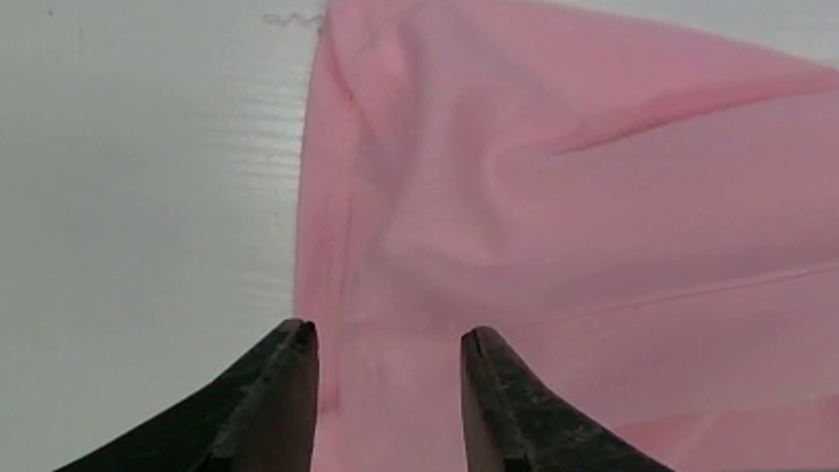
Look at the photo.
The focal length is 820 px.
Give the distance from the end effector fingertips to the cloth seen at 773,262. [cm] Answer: roughly 14.3 centimetres
